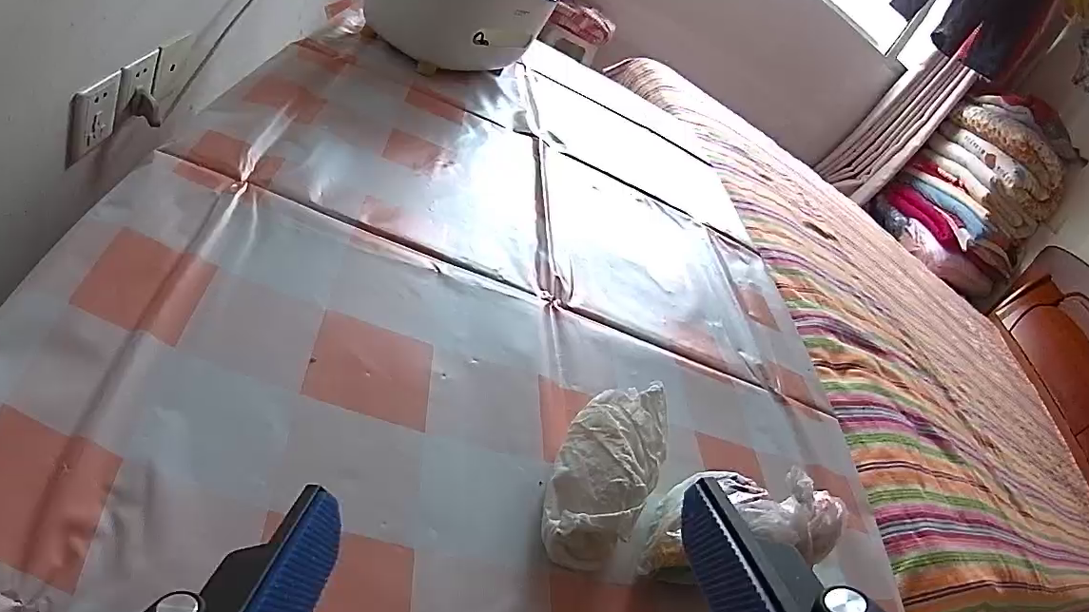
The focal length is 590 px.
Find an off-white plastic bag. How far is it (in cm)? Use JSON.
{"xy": [613, 448], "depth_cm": 24.8}
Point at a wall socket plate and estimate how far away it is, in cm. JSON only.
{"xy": [175, 62], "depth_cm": 62.3}
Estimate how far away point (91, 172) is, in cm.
54.0
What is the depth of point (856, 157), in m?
2.50
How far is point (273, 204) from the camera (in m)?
0.30
